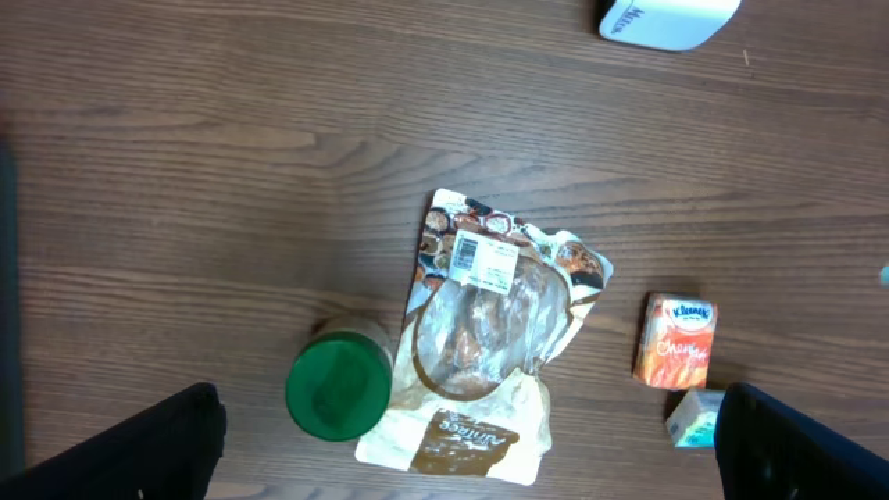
I need to know which of the white scanner and the green lid is closer to the gripper fingertips.
A: the green lid
B: the white scanner
=> A
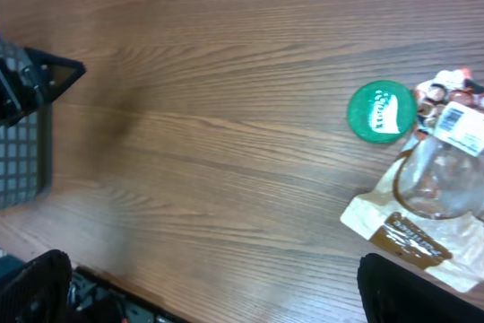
I need to know which of the green cap and the label seen at x=467, y=128 is closer to the gripper fingertips.
A: the label
B: the green cap
=> B
